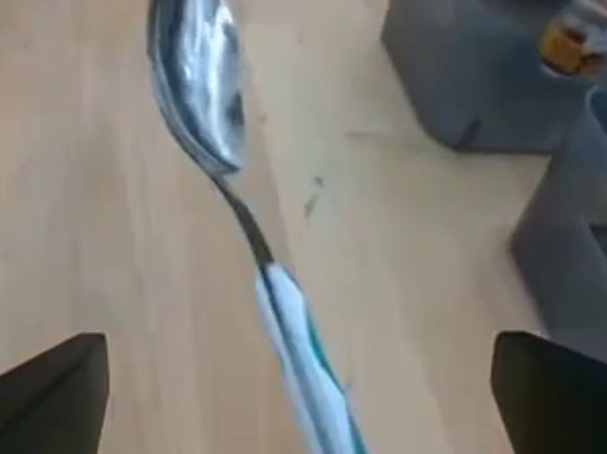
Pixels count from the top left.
Q1. How much distance separates the camera from the spot at pixel <451, 329> (inches)? Don't use digits.
A1. Twelve inches

Q2. As seen in the photo, which lies farther from the camera: the spot at pixel <250, 71> or the spot at pixel <218, 120>?
A2. The spot at pixel <250, 71>

Q3. i need the depth for the spot at pixel <429, 329>
Answer in inches. Don't use digits.
A3. Eleven inches

Q4. am i right that the spot at pixel <419, 446> is further from camera than the spot at pixel <208, 197>
Reply YES or NO.
A4. NO

Q5. Depth of the spot at pixel <128, 76> from the viewer (inches)? Don't use digits.
A5. Fourteen inches

Q6. Measure how far the spot at pixel <429, 329> and the spot at pixel <208, 197> are from each other. Answer in inches. Don't use digits.
A6. Five inches

Q7. Distance, the spot at pixel <250, 71> to the spot at pixel <419, 446> (inches)? Don't use digits.
A7. Nine inches

